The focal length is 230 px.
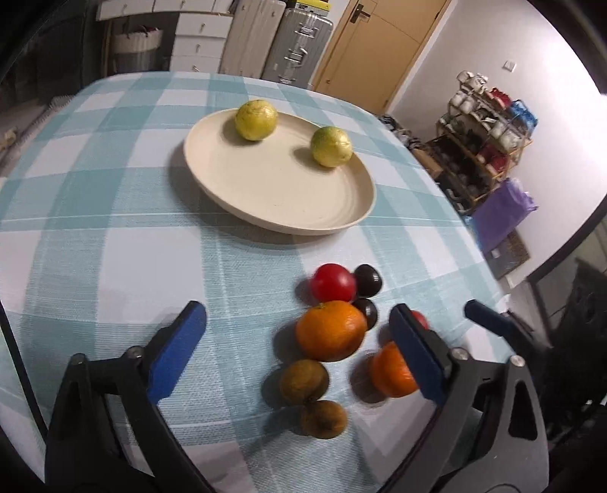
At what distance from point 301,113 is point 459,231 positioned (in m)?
0.344

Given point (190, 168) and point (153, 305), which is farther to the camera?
point (190, 168)

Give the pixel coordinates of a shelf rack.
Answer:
(488, 138)

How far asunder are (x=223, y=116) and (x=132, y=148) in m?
0.109

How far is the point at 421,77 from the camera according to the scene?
1749mm

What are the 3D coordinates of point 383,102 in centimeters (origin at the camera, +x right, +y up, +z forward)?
(94.7, 149.0, 214.0)

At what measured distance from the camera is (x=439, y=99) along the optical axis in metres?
1.637

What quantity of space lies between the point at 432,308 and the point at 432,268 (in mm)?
56

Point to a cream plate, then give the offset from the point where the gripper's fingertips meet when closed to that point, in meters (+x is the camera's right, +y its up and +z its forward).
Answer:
(288,205), offset (-0.008, 0.064, 0.079)

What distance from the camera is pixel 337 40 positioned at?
150.4 cm

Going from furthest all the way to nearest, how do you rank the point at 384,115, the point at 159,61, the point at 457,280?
the point at 384,115 → the point at 159,61 → the point at 457,280

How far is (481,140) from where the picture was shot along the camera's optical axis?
117.2 cm

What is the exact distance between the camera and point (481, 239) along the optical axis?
1.183 m

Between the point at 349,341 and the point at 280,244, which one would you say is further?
the point at 280,244

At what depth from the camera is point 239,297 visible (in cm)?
14.7

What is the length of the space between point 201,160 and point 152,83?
0.288 m

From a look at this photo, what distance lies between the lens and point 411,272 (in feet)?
0.722

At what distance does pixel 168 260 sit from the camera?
14.2 cm

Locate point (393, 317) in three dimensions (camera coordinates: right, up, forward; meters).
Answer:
(0.049, -0.041, 0.107)
